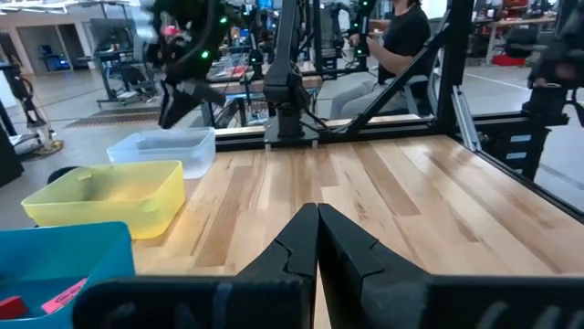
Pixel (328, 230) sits 0.08 m from the camera.
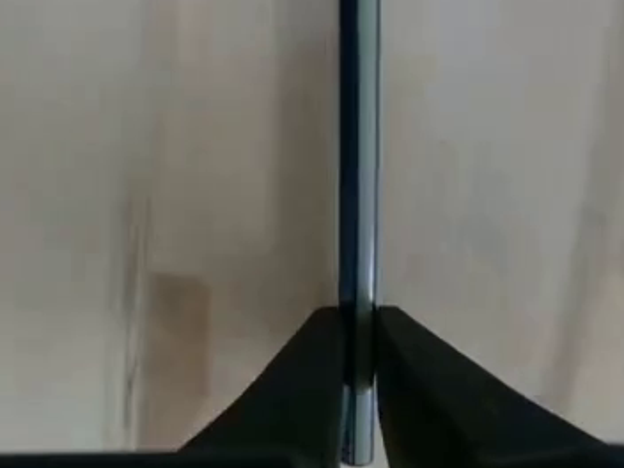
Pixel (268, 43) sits 0.10 m from the camera.
